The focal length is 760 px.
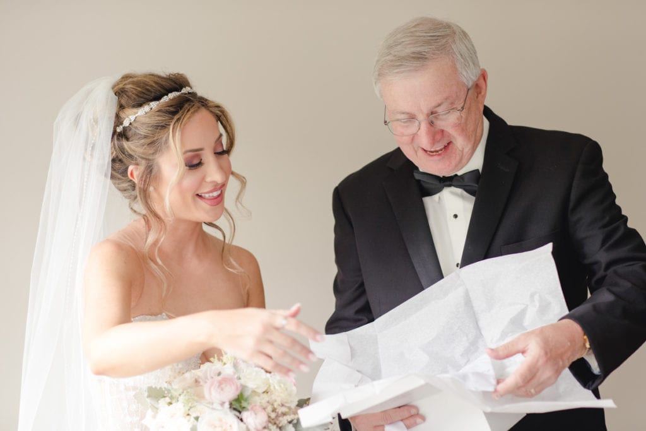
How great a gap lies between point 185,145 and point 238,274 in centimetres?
58

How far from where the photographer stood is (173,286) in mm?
2660

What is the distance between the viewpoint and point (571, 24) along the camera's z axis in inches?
148

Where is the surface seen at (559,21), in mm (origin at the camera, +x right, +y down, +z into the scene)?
(1175, -961, 3750)

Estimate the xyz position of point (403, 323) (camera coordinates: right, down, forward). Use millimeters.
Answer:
(231, 310, 2170)

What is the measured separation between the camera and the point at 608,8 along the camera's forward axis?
376 centimetres

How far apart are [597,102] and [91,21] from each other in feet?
8.24

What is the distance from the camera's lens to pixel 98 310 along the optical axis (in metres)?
2.20

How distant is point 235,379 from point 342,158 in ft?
6.28

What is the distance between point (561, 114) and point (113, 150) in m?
2.27

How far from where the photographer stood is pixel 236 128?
3.78 metres

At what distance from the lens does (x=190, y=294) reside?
2684mm

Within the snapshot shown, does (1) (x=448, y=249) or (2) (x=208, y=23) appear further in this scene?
(2) (x=208, y=23)

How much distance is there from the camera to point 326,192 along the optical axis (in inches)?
151

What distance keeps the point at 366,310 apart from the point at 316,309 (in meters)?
1.12

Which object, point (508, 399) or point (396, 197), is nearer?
point (508, 399)

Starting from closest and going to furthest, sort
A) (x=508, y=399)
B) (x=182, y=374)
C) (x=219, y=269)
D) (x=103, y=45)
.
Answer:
(x=508, y=399)
(x=182, y=374)
(x=219, y=269)
(x=103, y=45)

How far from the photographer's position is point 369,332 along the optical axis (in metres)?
2.23

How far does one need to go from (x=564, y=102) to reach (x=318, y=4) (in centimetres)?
132

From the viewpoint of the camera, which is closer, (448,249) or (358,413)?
(358,413)

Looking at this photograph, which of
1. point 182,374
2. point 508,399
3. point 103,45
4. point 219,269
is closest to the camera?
point 508,399

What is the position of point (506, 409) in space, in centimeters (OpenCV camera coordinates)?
(45, 47, 184)

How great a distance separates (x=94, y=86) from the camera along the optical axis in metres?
2.67
